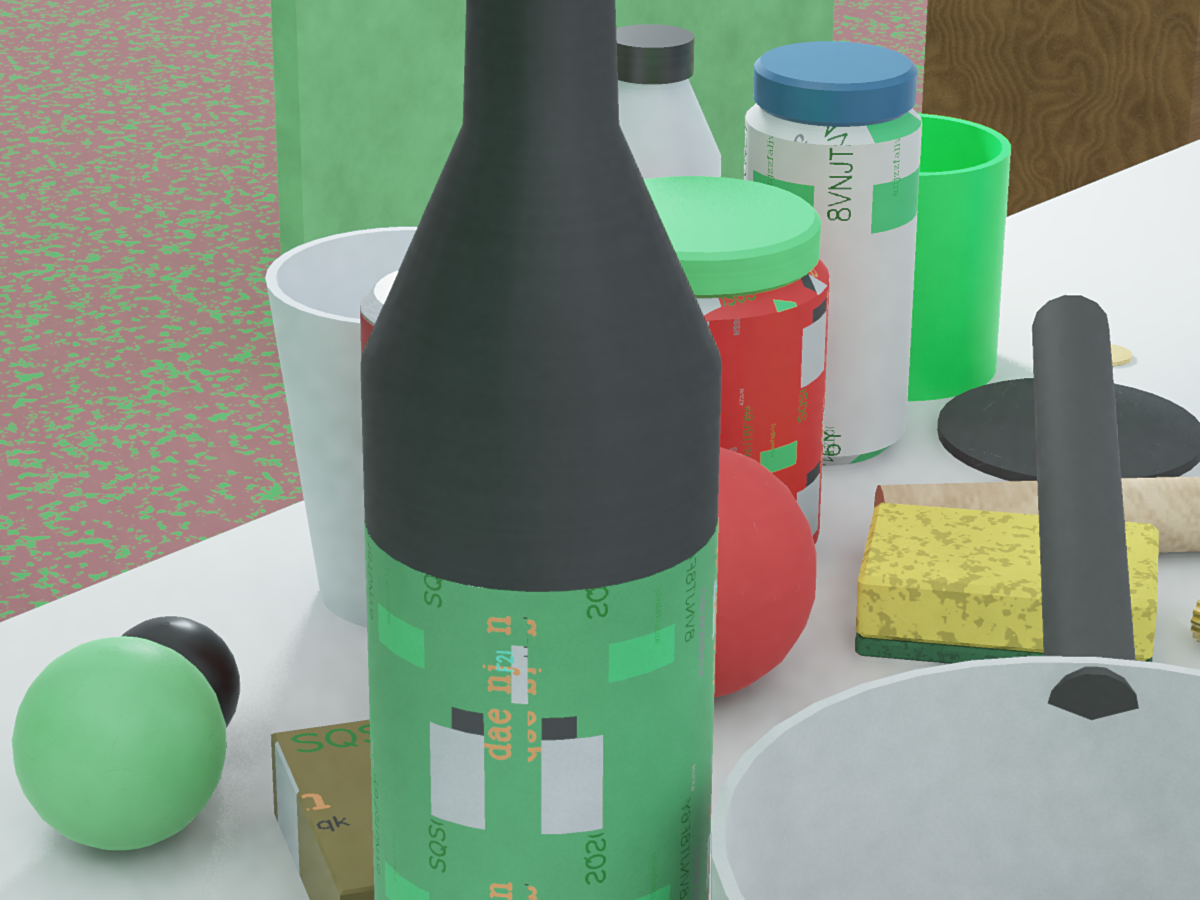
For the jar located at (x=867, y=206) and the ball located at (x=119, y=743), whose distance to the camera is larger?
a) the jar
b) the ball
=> a)
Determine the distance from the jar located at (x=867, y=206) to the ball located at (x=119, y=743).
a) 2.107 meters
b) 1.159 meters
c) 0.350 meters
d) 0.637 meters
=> c)
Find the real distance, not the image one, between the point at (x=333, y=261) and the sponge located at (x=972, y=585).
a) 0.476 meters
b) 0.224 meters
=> b)
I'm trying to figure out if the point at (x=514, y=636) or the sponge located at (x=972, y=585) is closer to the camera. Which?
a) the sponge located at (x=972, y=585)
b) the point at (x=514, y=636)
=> b)
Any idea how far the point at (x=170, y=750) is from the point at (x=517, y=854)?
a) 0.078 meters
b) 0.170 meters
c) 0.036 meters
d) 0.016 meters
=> b)
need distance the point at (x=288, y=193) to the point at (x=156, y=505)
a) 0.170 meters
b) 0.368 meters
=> b)
